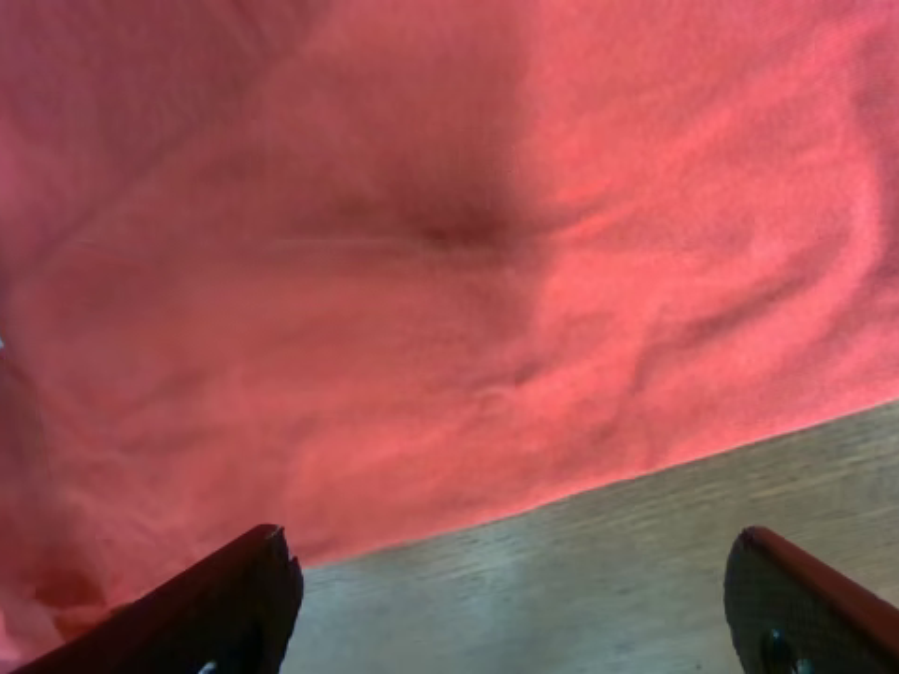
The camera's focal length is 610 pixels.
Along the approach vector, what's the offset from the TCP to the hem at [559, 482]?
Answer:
3.1 inches
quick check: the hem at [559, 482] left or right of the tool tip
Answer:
right
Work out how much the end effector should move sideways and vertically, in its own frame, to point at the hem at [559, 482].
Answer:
right: 0.6 inches and down: 1.9 inches
